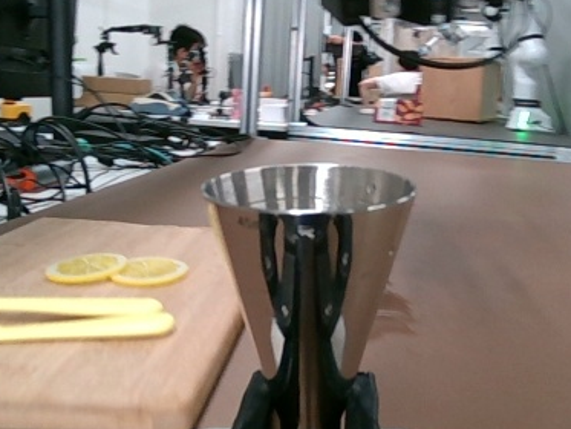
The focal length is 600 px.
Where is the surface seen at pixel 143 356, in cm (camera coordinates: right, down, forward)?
(-7.6, 7.6, 33.6)

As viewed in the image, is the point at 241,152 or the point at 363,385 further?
the point at 241,152

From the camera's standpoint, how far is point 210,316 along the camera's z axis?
39.0 cm

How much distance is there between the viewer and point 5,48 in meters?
1.08

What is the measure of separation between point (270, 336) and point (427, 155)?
1431 millimetres

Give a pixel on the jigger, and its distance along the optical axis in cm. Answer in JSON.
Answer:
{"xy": [309, 244], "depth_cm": 11.0}

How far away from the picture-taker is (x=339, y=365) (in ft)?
0.41

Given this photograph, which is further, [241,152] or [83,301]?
[241,152]

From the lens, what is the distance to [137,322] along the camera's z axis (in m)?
0.36

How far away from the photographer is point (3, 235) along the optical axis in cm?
55.7

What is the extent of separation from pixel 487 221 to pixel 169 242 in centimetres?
44.4

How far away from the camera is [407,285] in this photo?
0.52 metres

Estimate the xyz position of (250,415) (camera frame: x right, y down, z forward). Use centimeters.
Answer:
(-0.8, 4.6, 14.0)

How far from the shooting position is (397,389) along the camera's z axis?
1.125ft

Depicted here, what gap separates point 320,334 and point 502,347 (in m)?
0.32

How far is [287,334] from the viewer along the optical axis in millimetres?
120

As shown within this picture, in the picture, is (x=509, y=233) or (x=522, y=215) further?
(x=522, y=215)

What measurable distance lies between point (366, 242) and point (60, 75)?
1159 mm
